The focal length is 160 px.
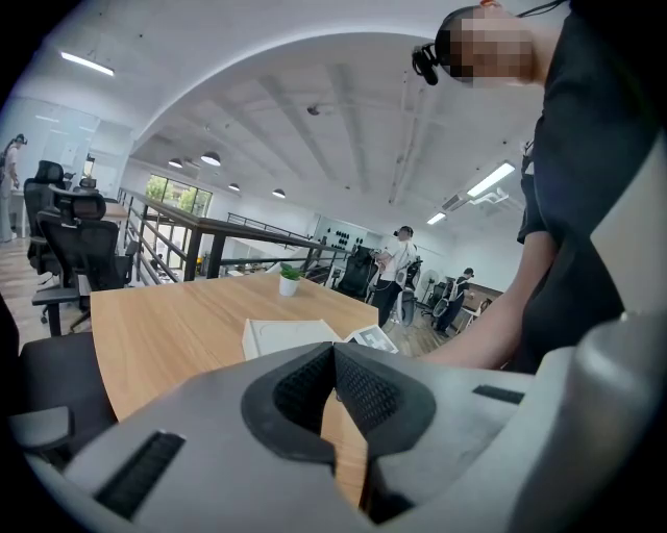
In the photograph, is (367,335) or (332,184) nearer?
(367,335)

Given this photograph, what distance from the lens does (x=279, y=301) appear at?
72.1cm

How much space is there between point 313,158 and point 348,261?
401.8 centimetres

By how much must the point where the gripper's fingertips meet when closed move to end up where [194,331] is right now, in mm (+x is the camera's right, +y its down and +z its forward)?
(-391, 121, 222)

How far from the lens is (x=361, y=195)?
216.52 inches

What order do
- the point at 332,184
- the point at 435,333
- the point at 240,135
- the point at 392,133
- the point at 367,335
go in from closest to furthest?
the point at 367,335 < the point at 392,133 < the point at 435,333 < the point at 240,135 < the point at 332,184

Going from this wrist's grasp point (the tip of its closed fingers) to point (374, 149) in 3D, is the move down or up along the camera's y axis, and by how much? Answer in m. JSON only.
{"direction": "up", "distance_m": 2.954}

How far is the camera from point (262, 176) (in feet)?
19.986

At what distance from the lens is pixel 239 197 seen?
6267mm

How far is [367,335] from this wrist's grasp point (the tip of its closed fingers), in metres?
0.154

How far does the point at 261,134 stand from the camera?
3.501 metres

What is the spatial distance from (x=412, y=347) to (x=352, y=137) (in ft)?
14.522

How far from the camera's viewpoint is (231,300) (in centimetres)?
56.5

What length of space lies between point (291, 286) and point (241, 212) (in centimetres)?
724.5

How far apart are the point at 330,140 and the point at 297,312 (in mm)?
4491

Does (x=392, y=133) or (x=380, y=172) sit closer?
(x=392, y=133)

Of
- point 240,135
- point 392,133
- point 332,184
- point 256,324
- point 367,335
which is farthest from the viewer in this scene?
point 332,184

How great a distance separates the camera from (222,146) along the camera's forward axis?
12.529 feet

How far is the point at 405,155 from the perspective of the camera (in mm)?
2727

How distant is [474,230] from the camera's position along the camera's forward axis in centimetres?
385.8

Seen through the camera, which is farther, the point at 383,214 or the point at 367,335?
the point at 383,214

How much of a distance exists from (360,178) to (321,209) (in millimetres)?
1834

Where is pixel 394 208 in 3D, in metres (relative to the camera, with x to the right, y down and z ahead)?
(2.184, -2.163, 5.267)

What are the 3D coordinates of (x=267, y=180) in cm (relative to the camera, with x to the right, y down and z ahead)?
(-290.7, -385.9, 606.5)

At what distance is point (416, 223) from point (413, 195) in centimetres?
107.8

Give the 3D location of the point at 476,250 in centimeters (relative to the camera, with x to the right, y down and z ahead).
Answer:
(411.6, -52.5, 360.6)

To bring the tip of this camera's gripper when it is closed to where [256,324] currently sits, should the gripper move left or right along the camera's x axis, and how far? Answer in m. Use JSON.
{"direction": "left", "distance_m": 0.211}
